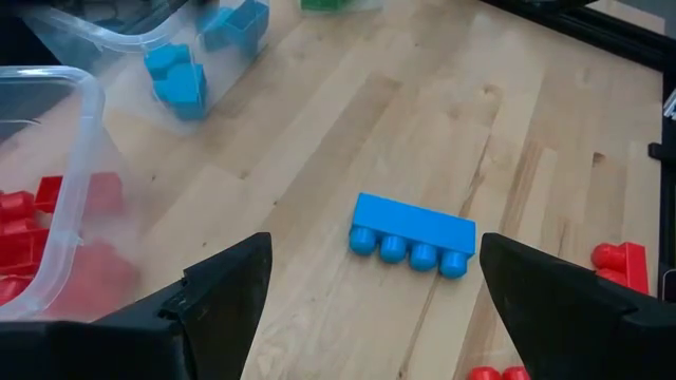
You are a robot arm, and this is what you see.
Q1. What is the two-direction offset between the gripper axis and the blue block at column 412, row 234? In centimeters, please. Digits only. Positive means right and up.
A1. (6.3, -10.4)

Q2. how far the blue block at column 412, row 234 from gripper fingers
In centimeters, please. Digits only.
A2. 25.0

